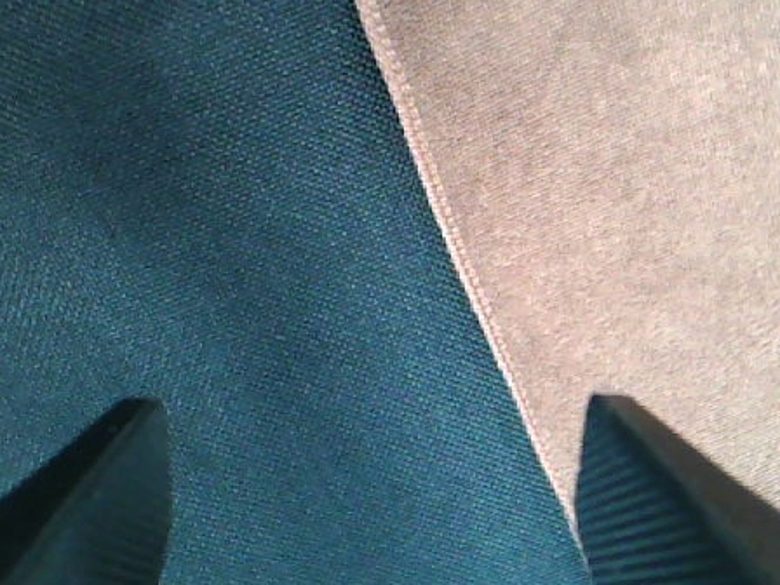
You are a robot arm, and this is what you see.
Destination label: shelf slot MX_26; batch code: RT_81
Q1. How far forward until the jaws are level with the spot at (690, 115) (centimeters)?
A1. 12.0

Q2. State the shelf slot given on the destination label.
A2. The shelf slot is MX_26.

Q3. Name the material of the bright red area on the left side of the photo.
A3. It's dark blue-teal, not red; it looks like woven fabric.

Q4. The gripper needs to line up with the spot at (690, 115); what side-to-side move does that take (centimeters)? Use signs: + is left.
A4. -8.5

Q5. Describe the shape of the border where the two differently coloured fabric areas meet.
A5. a nearly straight diagonal line

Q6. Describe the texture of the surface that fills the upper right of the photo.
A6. It has a fine, slightly fuzzy woven texture with small diagonal ribs.

